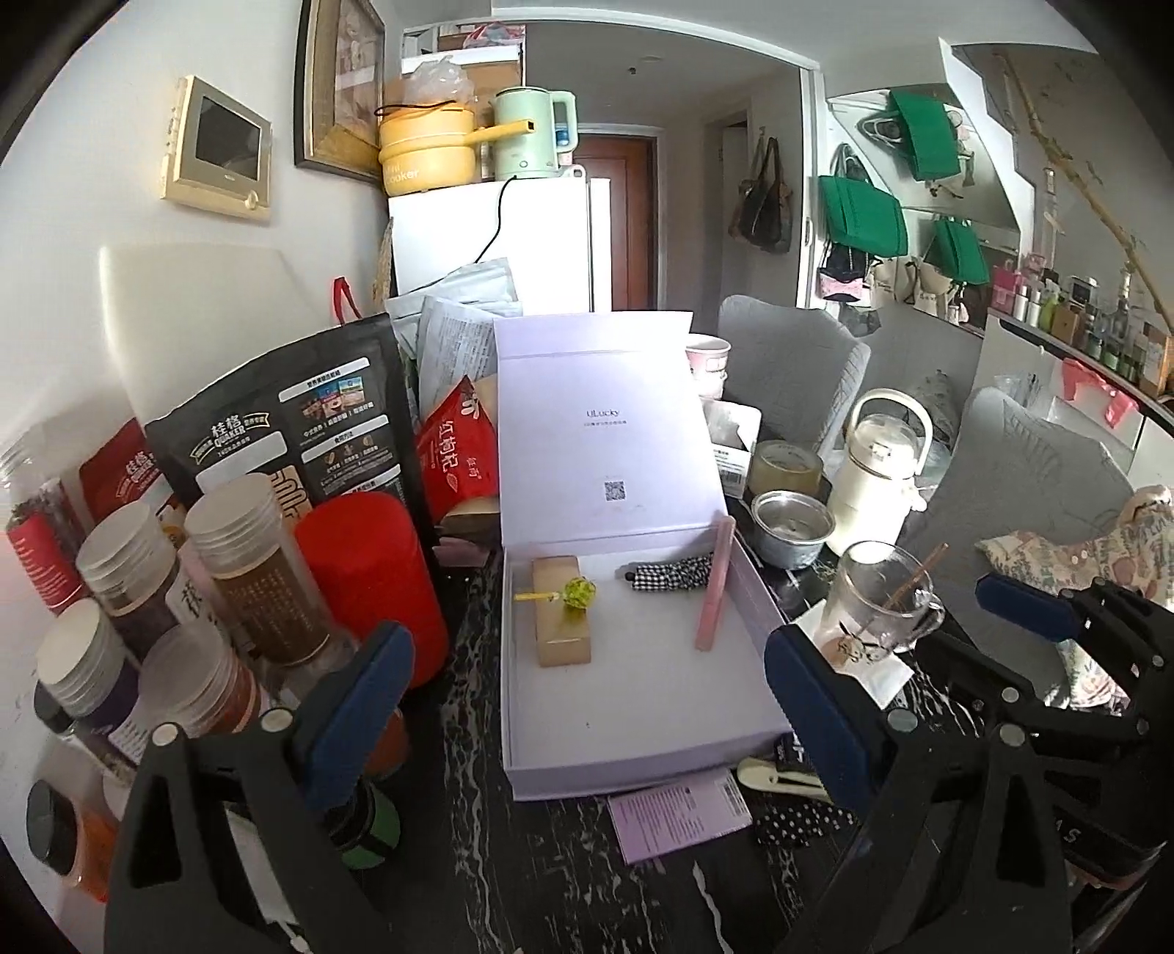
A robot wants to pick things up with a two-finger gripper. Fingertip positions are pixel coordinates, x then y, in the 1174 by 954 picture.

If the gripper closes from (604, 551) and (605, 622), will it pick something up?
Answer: No

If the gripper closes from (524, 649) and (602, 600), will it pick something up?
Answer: Yes

